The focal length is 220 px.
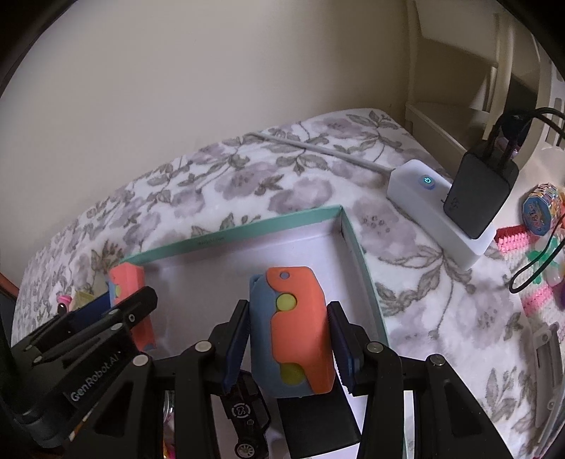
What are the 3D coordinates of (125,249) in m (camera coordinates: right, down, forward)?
(-0.216, 0.000, 0.235)

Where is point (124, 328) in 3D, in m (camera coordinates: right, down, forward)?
(-0.076, 0.037, 0.077)

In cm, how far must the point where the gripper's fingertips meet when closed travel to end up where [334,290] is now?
4.8

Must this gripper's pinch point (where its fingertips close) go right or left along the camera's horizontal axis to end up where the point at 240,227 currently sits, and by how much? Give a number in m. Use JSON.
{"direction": "left", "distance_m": 0.039}

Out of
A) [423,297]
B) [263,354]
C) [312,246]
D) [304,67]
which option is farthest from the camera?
[304,67]

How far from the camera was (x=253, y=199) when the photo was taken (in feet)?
0.759

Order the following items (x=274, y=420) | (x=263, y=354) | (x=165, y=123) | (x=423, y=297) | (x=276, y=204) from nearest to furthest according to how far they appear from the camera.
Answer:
(x=263, y=354) → (x=274, y=420) → (x=423, y=297) → (x=276, y=204) → (x=165, y=123)

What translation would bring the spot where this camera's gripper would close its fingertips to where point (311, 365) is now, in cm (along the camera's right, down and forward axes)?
(1.1, 1.8, -3.8)

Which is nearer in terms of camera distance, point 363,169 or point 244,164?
point 363,169

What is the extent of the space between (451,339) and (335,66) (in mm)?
407

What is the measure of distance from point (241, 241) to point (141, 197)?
23.7 centimetres

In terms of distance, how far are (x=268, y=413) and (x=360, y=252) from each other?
0.123m

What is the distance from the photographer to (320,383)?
0.089 m

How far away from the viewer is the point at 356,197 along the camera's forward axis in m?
0.208

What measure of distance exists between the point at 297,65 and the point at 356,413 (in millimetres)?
435

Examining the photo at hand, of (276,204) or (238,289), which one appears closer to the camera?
(238,289)

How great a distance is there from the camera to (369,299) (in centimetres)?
13.5

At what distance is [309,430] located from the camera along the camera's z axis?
8.9 centimetres

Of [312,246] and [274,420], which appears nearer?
[274,420]

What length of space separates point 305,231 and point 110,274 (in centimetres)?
17.5

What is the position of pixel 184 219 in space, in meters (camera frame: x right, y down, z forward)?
(-0.122, -0.035, 0.238)

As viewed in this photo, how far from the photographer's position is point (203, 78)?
0.815 ft

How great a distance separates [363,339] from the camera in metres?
0.082

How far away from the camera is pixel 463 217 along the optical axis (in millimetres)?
128

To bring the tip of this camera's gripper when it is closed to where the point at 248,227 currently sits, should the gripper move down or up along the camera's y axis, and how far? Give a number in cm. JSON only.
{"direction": "up", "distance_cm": 5.4}

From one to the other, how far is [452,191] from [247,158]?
0.249 meters

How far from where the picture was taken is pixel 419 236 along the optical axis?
0.173 metres
